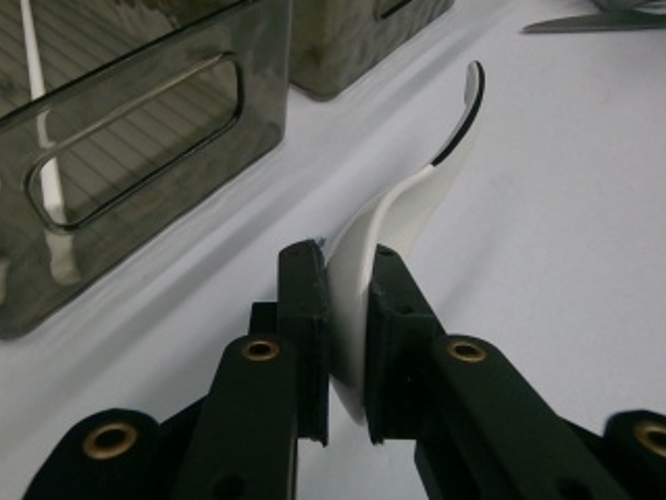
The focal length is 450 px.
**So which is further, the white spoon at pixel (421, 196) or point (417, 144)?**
point (417, 144)

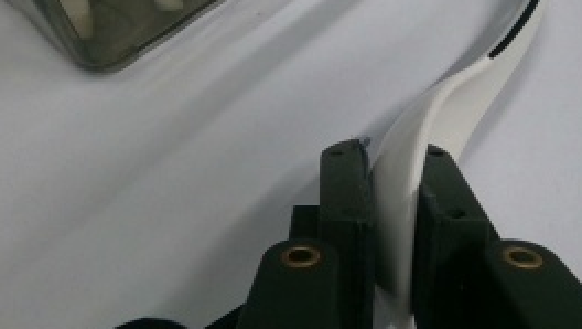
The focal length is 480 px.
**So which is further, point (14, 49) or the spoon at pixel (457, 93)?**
point (14, 49)

